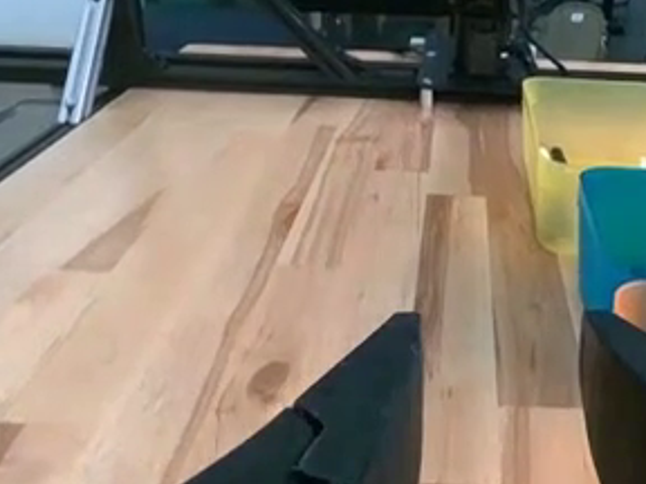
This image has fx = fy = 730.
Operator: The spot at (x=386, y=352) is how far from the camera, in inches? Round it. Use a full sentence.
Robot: In camera coordinates, the spot at (x=386, y=352) has a depth of 4 in.
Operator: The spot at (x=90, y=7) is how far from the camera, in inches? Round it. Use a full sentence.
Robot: In camera coordinates, the spot at (x=90, y=7) has a depth of 29 in.
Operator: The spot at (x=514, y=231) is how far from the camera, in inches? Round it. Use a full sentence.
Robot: In camera coordinates, the spot at (x=514, y=231) has a depth of 19 in.
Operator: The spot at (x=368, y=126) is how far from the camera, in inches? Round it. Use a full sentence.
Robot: In camera coordinates, the spot at (x=368, y=126) has a depth of 27 in.
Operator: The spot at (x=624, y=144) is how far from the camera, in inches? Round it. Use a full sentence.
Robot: In camera coordinates, the spot at (x=624, y=144) has a depth of 23 in.
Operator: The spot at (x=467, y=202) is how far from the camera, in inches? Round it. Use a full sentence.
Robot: In camera coordinates, the spot at (x=467, y=202) has a depth of 21 in.
